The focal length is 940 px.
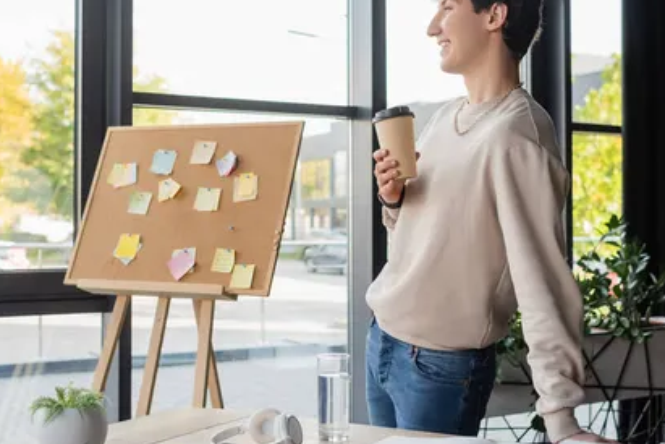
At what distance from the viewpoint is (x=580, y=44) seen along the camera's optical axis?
13.6 feet

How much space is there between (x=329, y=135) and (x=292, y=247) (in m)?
0.46

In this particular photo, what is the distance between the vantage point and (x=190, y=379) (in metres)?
3.16

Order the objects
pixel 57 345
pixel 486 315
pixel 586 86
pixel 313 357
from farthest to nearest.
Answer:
pixel 586 86, pixel 313 357, pixel 57 345, pixel 486 315

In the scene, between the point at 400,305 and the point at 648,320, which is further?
the point at 648,320

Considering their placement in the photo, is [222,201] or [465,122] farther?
[222,201]

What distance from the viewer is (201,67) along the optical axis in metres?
3.18

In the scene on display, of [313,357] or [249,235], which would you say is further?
[313,357]

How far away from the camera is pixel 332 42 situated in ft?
11.5

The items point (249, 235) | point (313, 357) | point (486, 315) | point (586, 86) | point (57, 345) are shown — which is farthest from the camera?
point (586, 86)

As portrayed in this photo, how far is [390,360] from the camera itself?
1.93 meters

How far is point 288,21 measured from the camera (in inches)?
134

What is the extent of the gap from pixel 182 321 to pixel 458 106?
148 cm

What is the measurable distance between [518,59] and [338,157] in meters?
1.63

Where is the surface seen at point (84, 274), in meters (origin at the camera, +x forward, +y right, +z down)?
(2.59, -0.69, 0.15)

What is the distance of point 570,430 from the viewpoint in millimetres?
1551

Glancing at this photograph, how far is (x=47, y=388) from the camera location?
116 inches

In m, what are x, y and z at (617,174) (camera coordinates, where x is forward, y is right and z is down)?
(4.27, 1.28, -0.22)

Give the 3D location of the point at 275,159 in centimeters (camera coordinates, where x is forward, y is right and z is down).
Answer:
(256, -16, -17)

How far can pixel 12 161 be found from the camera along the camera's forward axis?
285cm

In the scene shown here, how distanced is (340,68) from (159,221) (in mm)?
1221

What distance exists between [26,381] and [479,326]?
66.3 inches

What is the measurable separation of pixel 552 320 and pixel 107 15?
1.93m
